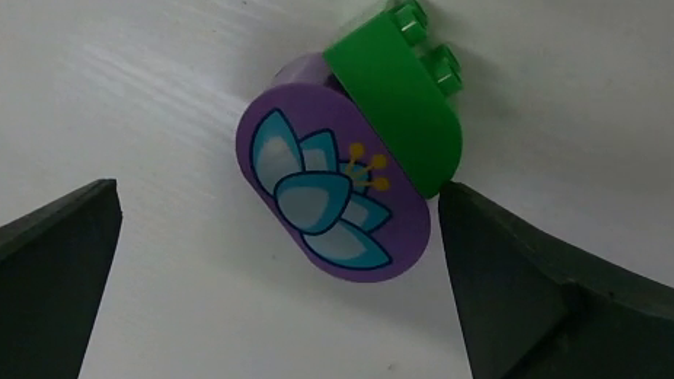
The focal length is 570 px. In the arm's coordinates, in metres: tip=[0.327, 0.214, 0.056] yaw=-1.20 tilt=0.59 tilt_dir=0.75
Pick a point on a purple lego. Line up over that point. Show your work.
Purple lego: at (323, 172)
Spot straight below the gripper: (284, 183)
Error right in the picture ~ 0.011 m
Error up in the picture ~ 0.004 m
Picture right, in the arm's axes = (cos(yaw), sin(yaw)) = (cos(-1.20), sin(-1.20)) = (0.362, -0.932)
Picture up, in the arm's axes = (-sin(yaw), cos(yaw)) = (0.932, 0.362)
Move = error right * picture right + error up * picture up = 0.011 * (0.362, -0.932) + 0.004 * (0.932, 0.362) = (0.008, -0.009) m
Goal = tip + move = (0.327, 0.214) + (0.008, -0.009) = (0.335, 0.205) m
Distance to move = sqrt(0.008**2 + (-0.009)**2) = 0.012 m
Lined up to begin with (within 0.02 m)? 0.012 < 0.02, so yes
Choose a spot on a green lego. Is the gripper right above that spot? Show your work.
Green lego: at (401, 80)
Spot straight below the gripper: (284, 183)
Error right in the picture ~ 0.030 m
Error up in the picture ~ 0.031 m
Picture right, in the arm's axes = (cos(yaw), sin(yaw)) = (cos(-1.20), sin(-1.20)) = (0.362, -0.932)
Picture up, in the arm's axes = (-sin(yaw), cos(yaw)) = (0.932, 0.362)
Move = error right * picture right + error up * picture up = 0.030 * (0.362, -0.932) + 0.031 * (0.932, 0.362) = (0.040, -0.017) m
Goal = tip + move = (0.327, 0.214) + (0.040, -0.017) = (0.367, 0.197) m
Distance to move = sqrt(0.040**2 + (-0.017)**2) = 0.043 m
Lined up (within 0.02 m)? 0.043 >= 0.02, so no
